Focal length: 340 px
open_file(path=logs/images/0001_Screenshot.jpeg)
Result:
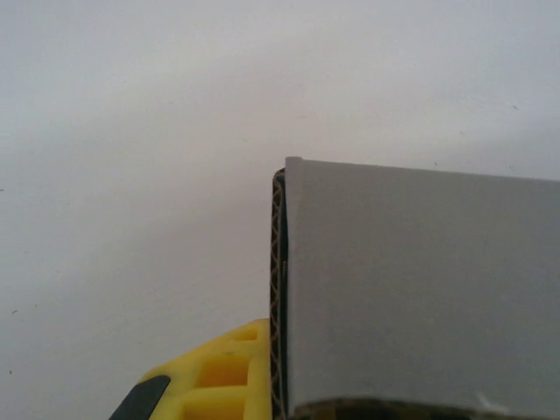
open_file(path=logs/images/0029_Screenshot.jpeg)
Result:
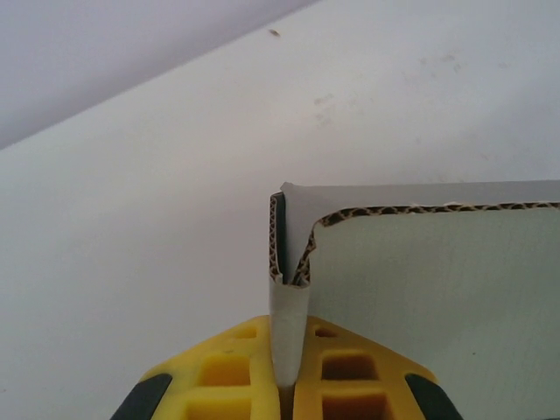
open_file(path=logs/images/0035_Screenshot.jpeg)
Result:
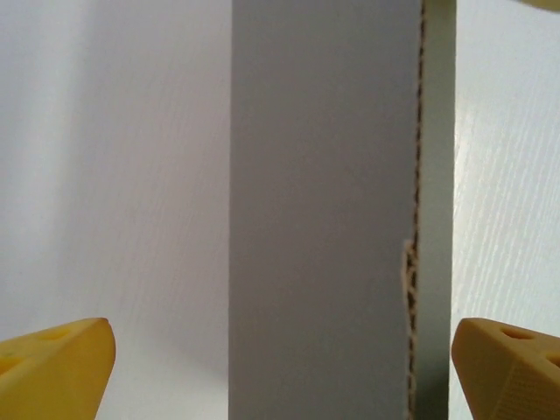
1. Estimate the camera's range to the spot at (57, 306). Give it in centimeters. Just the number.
15.8
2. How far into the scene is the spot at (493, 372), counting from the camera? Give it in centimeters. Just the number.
7.7
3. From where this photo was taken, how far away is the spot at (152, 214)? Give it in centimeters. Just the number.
16.2
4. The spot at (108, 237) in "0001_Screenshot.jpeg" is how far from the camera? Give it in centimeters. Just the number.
15.9
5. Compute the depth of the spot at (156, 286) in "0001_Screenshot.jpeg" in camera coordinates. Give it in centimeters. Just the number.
14.8
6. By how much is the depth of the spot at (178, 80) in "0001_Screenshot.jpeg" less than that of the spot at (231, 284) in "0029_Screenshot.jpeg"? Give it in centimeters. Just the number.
3.8
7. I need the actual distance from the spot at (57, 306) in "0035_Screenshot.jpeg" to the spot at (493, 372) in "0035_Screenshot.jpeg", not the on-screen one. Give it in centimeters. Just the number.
17.2
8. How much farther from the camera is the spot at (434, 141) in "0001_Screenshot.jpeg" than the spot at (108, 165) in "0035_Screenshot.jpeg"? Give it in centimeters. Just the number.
2.5
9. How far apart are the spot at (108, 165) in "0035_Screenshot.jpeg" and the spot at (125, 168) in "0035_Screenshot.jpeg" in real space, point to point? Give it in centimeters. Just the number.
0.8
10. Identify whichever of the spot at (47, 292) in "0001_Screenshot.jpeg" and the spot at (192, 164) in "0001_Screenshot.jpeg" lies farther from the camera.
spot at (192, 164) in "0001_Screenshot.jpeg"
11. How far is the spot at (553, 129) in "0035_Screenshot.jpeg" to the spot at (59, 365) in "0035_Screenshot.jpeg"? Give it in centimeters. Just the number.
23.7
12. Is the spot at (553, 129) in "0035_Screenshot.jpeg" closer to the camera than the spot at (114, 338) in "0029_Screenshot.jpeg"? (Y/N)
Y.
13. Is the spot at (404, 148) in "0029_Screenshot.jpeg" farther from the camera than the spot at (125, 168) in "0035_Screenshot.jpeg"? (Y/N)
Y.
